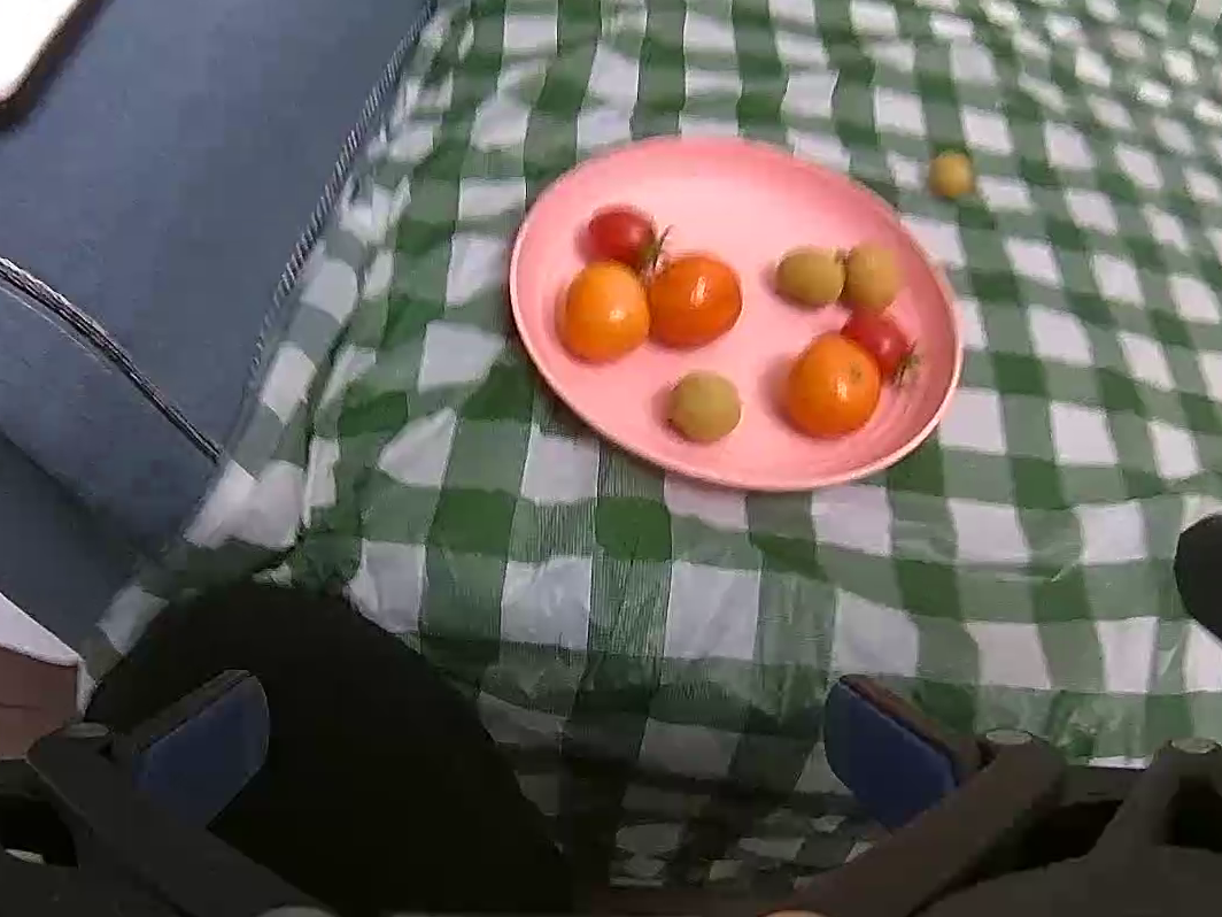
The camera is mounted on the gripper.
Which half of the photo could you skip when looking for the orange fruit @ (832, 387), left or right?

Left

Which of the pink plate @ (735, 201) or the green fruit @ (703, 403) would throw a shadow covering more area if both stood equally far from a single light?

The pink plate

